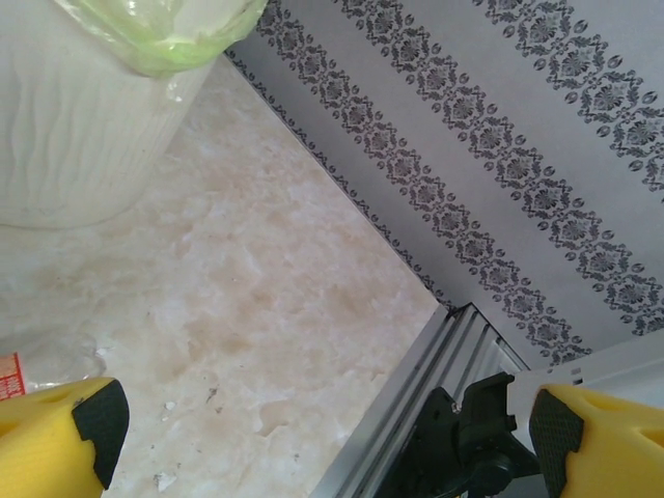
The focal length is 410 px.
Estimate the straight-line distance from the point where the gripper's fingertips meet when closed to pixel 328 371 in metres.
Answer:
0.38

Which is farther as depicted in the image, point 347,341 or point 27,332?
point 347,341

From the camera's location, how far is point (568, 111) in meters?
0.53

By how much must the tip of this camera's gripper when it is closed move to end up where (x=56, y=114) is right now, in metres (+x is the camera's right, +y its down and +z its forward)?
(-0.175, -0.123, 0.167)

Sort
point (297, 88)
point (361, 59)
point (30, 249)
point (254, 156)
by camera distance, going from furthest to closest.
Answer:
point (297, 88) > point (361, 59) > point (254, 156) > point (30, 249)

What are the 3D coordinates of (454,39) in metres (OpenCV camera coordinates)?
(0.183, -0.299, 0.570)

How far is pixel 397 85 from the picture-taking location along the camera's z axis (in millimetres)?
638

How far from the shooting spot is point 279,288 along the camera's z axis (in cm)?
48.3

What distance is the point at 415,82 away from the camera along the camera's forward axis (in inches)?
24.46

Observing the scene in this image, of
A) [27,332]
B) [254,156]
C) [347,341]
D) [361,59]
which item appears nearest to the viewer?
[27,332]

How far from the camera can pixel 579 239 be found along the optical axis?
57.9 cm

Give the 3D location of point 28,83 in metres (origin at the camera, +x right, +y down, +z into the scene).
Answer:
(-0.175, -0.100, 0.238)

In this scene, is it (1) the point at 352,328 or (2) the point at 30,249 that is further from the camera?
(1) the point at 352,328

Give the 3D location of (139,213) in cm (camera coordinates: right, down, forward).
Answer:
(-19.7, -4.2, 43.1)

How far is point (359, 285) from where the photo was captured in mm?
567

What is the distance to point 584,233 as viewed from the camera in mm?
572

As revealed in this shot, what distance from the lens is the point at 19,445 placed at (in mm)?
62

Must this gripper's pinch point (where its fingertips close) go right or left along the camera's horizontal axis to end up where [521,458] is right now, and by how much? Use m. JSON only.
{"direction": "right", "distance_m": 0.170}

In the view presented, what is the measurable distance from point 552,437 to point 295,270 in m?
0.44

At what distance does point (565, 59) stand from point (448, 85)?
150 millimetres

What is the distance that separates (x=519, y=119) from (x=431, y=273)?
0.29 m

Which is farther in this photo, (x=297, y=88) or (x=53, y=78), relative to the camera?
(x=297, y=88)

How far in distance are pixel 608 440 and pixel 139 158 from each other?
1.190 ft

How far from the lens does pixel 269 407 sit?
39.5cm

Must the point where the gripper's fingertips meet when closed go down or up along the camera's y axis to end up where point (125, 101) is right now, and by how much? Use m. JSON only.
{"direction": "up", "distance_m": 0.136}

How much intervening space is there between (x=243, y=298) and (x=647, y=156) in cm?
52.3

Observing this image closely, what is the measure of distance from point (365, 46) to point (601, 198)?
41.1 cm
